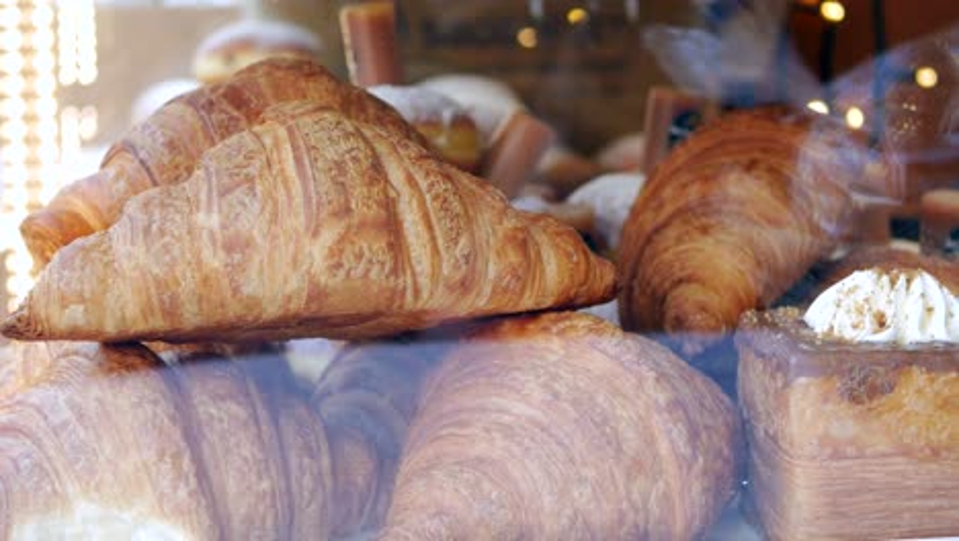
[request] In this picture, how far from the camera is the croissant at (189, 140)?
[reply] Depth: 54.8cm.
